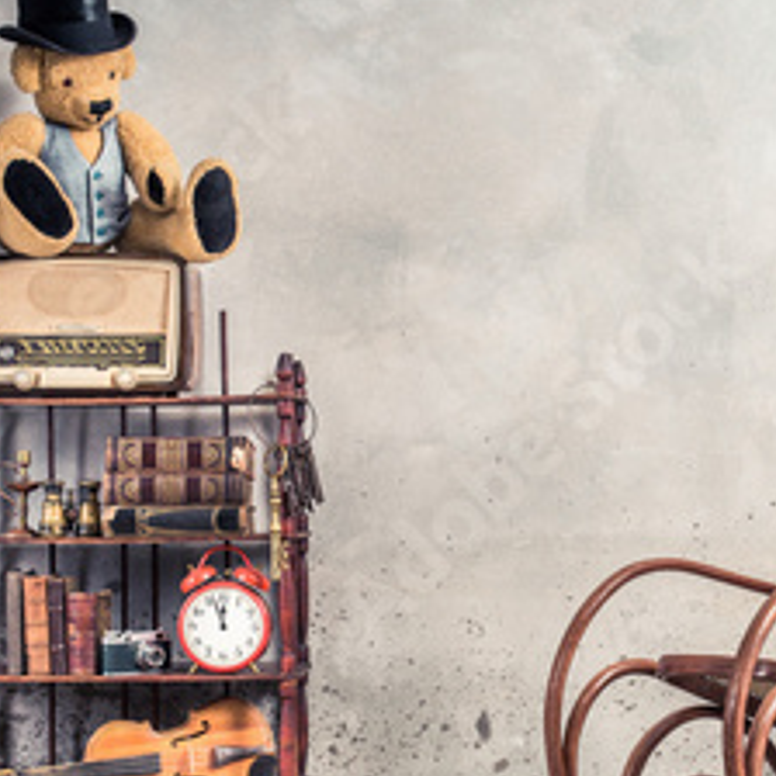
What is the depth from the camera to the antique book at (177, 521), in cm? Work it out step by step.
Edges: (100, 522), (254, 521)
Physical size across the view ≈ 29.3 cm
Size in the image = √((254 − 100)² + (522 − 521)²) = 154 px
Focal length ≈ 1420 px
Depth = focal length × physical size ÷ size in the image = 1420 × 29.3 ÷ 154 = 270.2 cm
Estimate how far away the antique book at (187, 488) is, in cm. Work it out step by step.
Edges: (101, 489), (253, 488)
Physical size across the view ≈ 29.3 cm
Size in the image = √((253 − 101)² + (489 − 488)²) = 152 px
Depth = focal length × physical size ÷ size in the image = 1420 × 29.3 ÷ 152 = 273.7 cm
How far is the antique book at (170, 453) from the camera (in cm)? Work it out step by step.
Edges: (105, 453), (255, 456)
Physical size across the view ≈ 29.0 cm
Size in the image = √((255 − 105)² + (456 − 453)²) = 150 px
Depth = focal length × physical size ÷ size in the image = 1420 × 29.0 ÷ 150 = 274.5 cm
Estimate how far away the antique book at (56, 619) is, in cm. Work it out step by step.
Edges: (56, 576), (57, 674)
Physical size across the view ≈ 19.0 cm
Size in the image = √((57 − 56)² + (674 − 576)²) = 98 px
Depth = focal length × physical size ÷ size in the image = 1420 × 19.0 ÷ 98 = 275.3 cm
